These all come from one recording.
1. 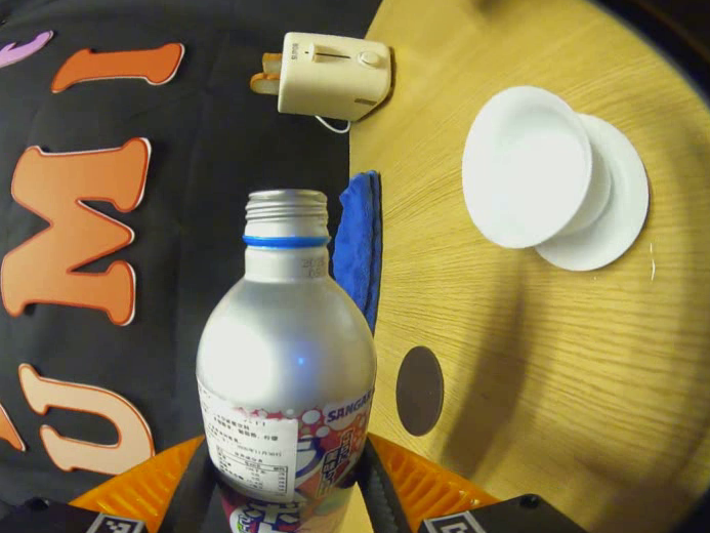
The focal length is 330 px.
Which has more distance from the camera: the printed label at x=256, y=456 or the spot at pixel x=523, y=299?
The spot at pixel x=523, y=299
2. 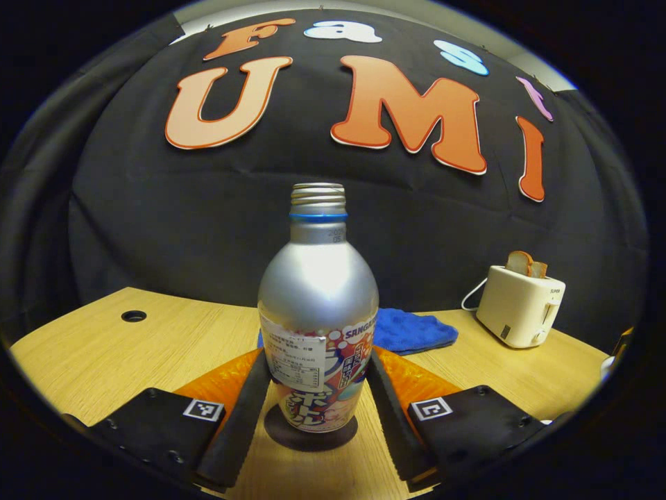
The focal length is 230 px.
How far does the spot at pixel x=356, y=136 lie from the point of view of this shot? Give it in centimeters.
37.1 cm
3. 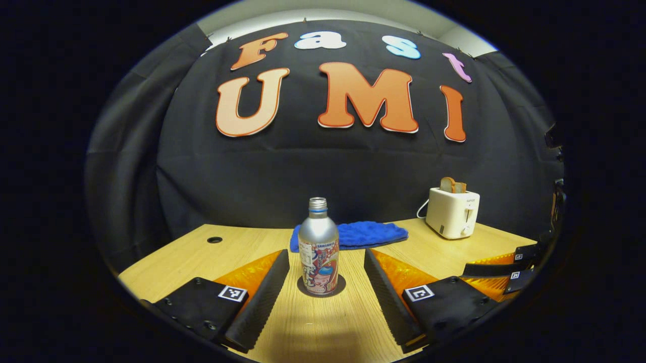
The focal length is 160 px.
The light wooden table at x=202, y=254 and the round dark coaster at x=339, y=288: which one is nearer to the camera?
The round dark coaster
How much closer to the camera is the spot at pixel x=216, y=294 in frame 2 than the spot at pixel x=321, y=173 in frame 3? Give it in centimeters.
9.7 cm
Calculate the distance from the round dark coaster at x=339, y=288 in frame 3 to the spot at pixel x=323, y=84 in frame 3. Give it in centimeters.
66.2 cm
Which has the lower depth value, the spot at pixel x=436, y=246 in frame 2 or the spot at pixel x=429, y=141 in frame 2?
The spot at pixel x=429, y=141 in frame 2
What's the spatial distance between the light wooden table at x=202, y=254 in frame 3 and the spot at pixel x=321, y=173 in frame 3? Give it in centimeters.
46.1 cm
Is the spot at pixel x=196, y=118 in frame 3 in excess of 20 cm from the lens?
Yes
